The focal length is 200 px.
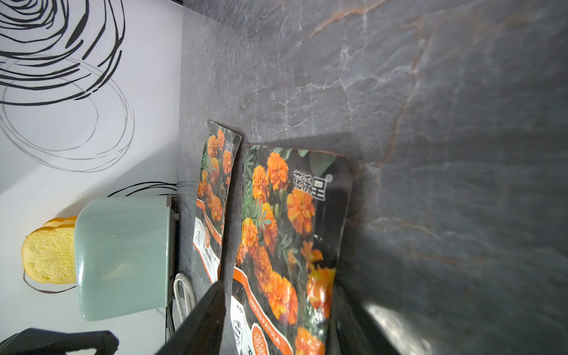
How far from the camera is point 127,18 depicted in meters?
0.399

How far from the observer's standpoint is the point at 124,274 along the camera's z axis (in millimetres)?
381

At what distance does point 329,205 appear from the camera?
0.300ft

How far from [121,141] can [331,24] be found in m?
0.506

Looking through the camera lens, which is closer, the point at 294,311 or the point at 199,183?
the point at 294,311

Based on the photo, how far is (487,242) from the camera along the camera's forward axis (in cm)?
5.5

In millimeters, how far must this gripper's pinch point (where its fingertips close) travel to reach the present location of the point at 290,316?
28

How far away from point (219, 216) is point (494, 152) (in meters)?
0.208

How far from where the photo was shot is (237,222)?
188mm

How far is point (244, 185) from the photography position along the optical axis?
0.540 feet

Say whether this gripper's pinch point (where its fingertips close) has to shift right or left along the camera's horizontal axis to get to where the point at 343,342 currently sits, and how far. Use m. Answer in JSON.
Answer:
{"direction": "right", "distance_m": 0.025}

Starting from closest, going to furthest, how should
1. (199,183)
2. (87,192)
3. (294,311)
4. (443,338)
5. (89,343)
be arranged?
1. (443,338)
2. (294,311)
3. (89,343)
4. (199,183)
5. (87,192)

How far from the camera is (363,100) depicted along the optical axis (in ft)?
0.281

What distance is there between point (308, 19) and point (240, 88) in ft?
0.289

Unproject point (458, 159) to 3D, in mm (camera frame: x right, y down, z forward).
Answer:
(55, -5, 61)

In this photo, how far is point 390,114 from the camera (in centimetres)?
7.7

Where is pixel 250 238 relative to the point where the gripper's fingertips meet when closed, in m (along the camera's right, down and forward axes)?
(-0.022, -0.006, 0.058)

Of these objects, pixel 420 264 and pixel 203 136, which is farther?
pixel 203 136

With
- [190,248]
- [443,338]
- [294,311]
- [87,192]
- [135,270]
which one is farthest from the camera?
[87,192]

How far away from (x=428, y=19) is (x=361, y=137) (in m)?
0.041

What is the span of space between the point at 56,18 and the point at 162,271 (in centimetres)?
47.4

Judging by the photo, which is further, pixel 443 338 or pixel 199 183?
pixel 199 183

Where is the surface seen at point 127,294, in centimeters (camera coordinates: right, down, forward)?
(-29.9, 21.7, 39.4)

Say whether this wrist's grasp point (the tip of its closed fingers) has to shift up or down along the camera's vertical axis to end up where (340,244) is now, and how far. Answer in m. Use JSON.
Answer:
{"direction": "up", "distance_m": 0.021}

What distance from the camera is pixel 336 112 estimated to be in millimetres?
97

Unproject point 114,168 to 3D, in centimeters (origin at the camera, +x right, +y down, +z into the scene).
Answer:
(-36.7, -1.8, 44.4)

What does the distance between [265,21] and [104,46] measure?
0.433 metres
